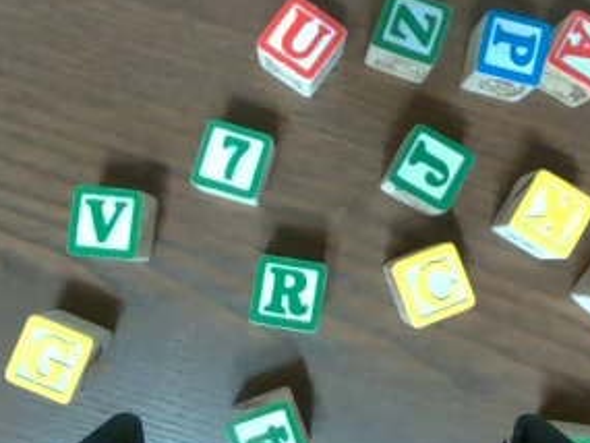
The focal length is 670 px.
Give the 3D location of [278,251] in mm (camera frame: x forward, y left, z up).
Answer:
(321, 8, -14)

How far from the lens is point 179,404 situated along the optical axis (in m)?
0.317

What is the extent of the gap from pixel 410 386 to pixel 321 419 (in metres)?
0.045

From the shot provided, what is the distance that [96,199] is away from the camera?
11.51 inches

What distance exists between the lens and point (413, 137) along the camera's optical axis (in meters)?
0.295

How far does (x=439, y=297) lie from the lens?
0.289 metres

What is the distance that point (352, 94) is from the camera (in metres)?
0.326

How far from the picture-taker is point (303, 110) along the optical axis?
1.067 feet

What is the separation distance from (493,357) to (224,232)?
0.141 m

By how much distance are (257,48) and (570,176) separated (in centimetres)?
16.2

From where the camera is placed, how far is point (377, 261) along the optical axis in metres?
0.321

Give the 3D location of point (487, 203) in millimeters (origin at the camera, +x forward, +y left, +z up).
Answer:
(322, -93, 8)

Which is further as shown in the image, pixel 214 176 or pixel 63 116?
pixel 63 116

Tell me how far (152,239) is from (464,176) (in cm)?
14.6

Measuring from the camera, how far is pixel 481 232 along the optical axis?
0.321m

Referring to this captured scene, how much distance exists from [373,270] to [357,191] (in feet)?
0.126

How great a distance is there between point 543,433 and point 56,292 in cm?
27.6

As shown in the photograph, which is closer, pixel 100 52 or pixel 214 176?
pixel 214 176

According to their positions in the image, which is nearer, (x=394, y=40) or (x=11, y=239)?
(x=394, y=40)

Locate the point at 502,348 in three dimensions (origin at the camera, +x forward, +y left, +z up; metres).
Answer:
(0.317, -0.099, -0.061)

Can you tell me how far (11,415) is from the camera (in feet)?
1.041
